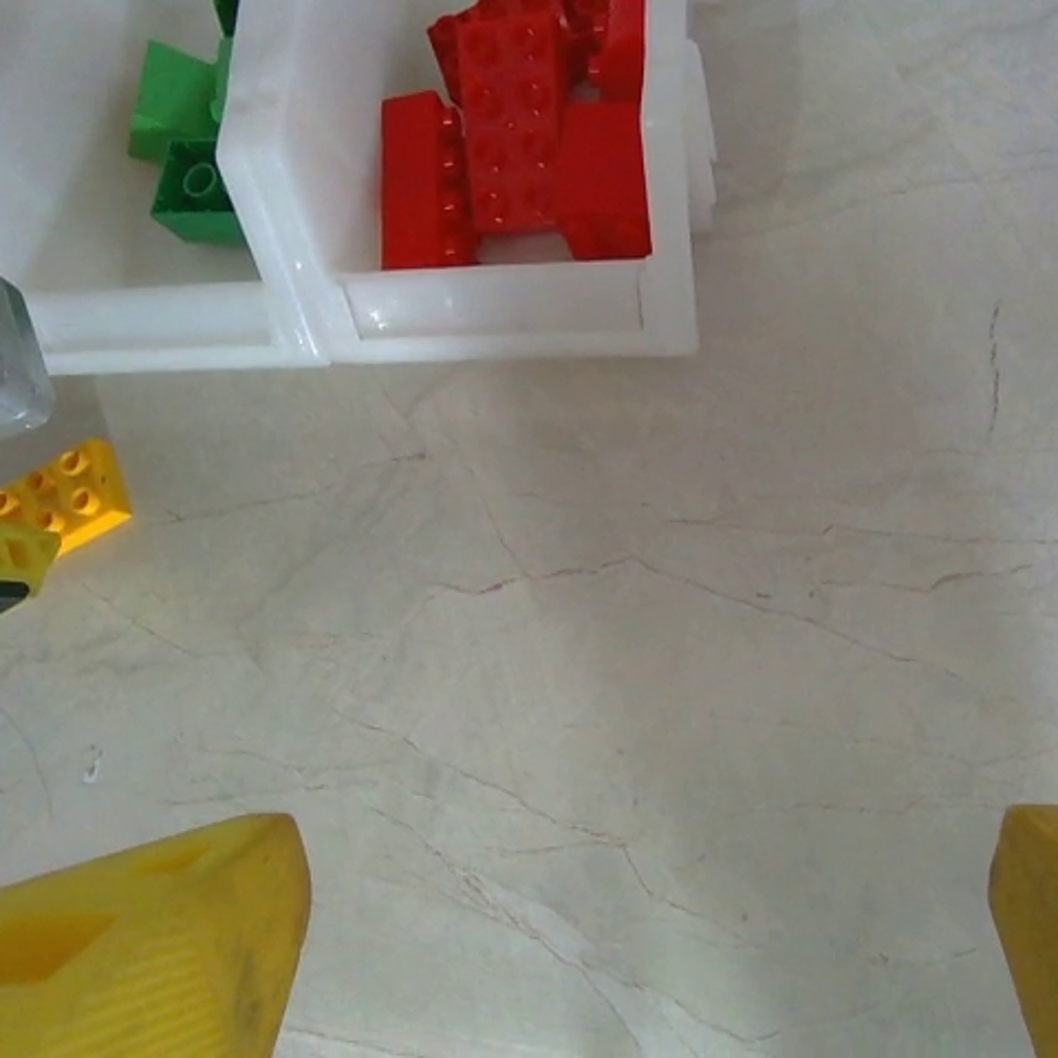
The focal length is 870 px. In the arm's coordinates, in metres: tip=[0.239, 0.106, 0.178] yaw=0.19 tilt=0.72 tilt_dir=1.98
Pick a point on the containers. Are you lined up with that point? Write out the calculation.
Containers: at (492, 333)
Spot straight below the gripper: (753, 788)
Gap right in the image ≈ -0.068 m
Gap up in the image ≈ 0.131 m
Image right, in the arm's axes = (cos(yaw), sin(yaw)) = (cos(0.19), sin(0.19)) = (0.982, 0.189)
Image up, in the arm's axes = (-sin(yaw), cos(yaw)) = (-0.189, 0.982)
Move = gap right × image right + gap up × image up = -0.068 × (0.982, 0.189) + 0.131 × (-0.189, 0.982) = (-0.092, 0.116) m
Target = tip + move = (0.239, 0.106) + (-0.092, 0.116) = (0.147, 0.222) m
Length of the move = √((-0.092)² + 0.116²) = 0.148 m
Lined up (within 0.02 m)? 0.148 ≥ 0.02, so no
